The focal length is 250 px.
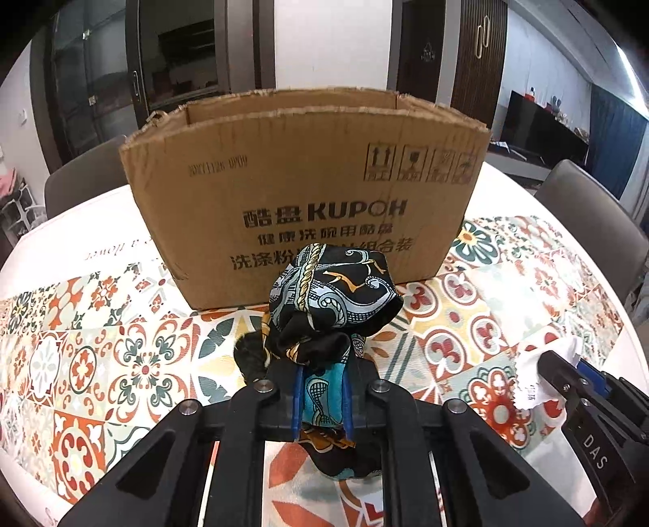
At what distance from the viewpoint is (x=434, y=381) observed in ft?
0.533

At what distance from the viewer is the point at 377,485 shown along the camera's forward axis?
11.3 centimetres

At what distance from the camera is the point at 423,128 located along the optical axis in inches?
4.44

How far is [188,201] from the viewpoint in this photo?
0.399ft

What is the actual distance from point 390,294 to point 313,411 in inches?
2.22

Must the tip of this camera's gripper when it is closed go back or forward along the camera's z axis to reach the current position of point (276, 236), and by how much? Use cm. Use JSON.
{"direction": "forward", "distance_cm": 2.3}

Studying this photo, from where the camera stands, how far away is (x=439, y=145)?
12.2 centimetres

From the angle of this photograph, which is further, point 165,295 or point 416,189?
point 165,295

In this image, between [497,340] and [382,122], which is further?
[497,340]

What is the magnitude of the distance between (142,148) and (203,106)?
0.142m

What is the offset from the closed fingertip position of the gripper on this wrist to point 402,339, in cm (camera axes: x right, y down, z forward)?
(6.5, 1.7, 5.7)

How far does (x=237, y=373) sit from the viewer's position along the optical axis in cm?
16.7

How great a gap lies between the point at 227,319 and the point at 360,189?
147 mm

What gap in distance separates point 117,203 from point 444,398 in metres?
0.587

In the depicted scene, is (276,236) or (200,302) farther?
(200,302)

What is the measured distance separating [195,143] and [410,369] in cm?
20.0

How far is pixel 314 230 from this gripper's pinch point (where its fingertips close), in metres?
0.068

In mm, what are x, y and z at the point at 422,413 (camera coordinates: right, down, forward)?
(31, 43, 64)

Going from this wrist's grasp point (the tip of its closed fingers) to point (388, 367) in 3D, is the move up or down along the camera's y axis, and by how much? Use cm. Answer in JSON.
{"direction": "down", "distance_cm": 3.3}

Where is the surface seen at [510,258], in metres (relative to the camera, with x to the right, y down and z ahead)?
(0.249, -0.023, 0.259)

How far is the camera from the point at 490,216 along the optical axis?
32.2 centimetres

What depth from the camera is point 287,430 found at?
6.1 cm

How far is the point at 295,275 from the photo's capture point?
10.4cm

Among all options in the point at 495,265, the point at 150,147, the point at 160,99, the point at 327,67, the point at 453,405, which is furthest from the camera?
the point at 160,99

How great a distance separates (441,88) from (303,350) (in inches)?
114.31

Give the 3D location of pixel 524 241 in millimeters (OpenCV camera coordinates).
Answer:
(311, -53, 286)

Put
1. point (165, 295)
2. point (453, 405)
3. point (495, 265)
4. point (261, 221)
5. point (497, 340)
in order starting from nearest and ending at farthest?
1. point (453, 405)
2. point (261, 221)
3. point (497, 340)
4. point (165, 295)
5. point (495, 265)
